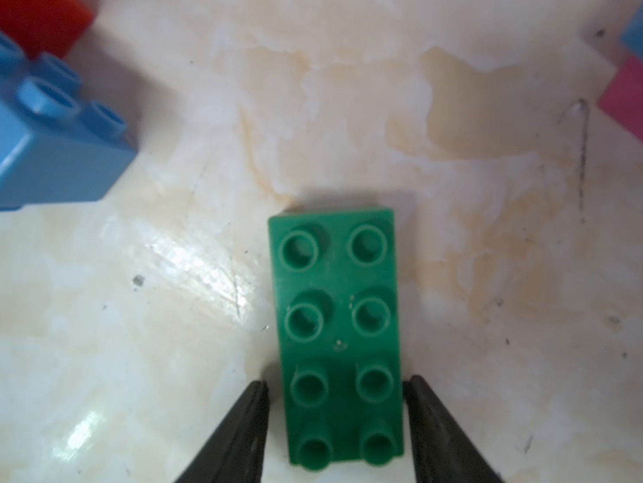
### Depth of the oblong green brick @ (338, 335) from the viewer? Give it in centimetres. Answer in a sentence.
In camera coordinates, the oblong green brick @ (338, 335) has a depth of 7.8 centimetres.

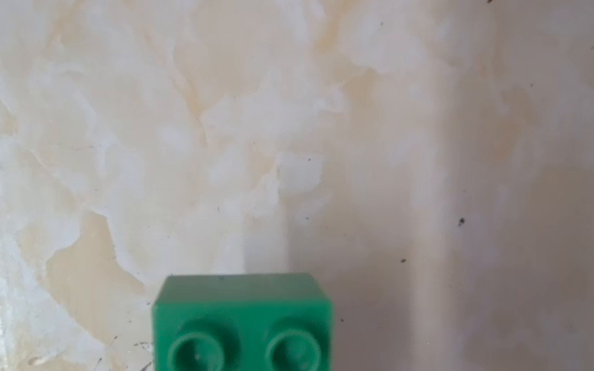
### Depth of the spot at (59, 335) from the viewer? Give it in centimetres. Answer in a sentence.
In camera coordinates, the spot at (59, 335) has a depth of 14.1 centimetres.

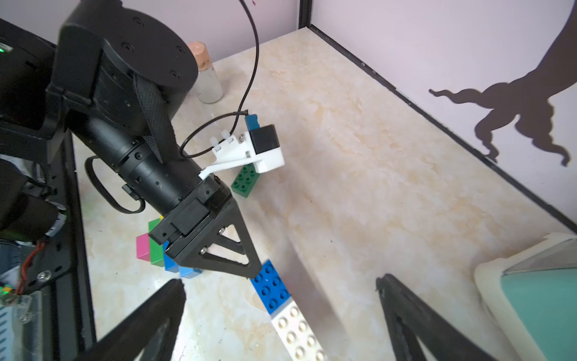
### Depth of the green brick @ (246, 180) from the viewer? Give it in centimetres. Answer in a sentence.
In camera coordinates, the green brick @ (246, 180) has a depth of 37.9 centimetres.

